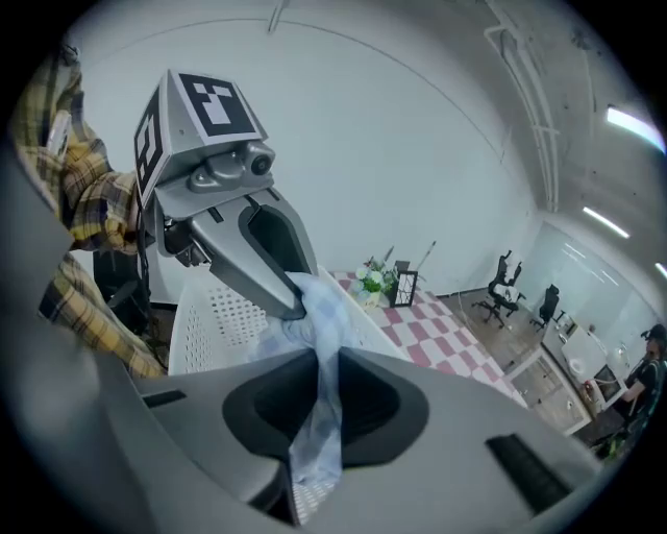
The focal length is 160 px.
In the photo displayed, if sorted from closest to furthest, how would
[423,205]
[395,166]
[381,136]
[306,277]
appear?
[306,277]
[381,136]
[395,166]
[423,205]

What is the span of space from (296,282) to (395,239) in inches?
52.36

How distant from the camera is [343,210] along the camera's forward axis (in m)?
1.03

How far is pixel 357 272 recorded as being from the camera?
1.509 ft

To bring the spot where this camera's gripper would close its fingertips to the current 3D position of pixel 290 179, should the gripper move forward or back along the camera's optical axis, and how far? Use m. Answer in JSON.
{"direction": "forward", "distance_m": 0.729}

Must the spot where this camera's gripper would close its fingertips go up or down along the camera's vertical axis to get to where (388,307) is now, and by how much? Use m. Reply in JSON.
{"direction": "down", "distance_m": 0.111}

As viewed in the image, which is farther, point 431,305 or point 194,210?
point 431,305

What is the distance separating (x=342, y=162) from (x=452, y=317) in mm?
1035

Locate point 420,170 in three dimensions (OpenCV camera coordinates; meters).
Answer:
(0.675, -0.732, 1.006)

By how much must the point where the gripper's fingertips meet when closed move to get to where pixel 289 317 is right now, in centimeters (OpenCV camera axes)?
(-2.3, -1.7, -0.1)

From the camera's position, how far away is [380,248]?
130.1 centimetres

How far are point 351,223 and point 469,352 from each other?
0.99 m

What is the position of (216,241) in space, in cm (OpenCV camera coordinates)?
(-6.8, -1.4, 8.0)

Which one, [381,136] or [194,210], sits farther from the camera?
[381,136]

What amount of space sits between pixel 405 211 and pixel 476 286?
108.31 inches

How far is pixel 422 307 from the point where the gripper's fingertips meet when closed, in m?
0.68

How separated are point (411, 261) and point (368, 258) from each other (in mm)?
517

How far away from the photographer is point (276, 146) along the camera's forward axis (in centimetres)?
71.3

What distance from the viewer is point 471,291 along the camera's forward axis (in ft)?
8.12

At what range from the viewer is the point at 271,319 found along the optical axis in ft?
0.37

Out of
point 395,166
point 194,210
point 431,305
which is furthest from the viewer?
point 395,166

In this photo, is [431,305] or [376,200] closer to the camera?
[431,305]

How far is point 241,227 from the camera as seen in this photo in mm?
94

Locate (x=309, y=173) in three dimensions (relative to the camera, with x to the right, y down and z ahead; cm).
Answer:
(-13.8, -54.5, 84.6)

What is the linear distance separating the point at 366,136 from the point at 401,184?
431mm

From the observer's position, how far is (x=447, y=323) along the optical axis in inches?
22.22

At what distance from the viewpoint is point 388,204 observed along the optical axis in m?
1.10
